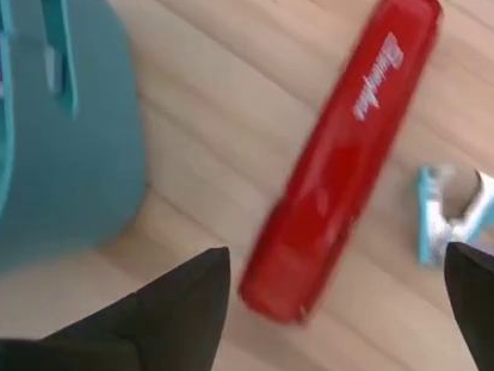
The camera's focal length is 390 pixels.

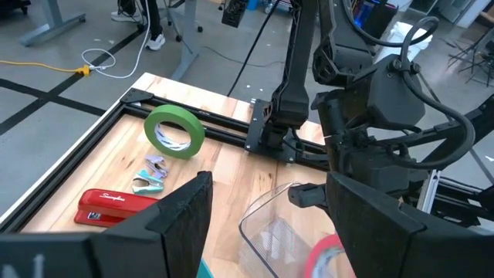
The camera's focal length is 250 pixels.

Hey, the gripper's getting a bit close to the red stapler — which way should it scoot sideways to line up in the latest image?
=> Left.
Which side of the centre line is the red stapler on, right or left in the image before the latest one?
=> Right.
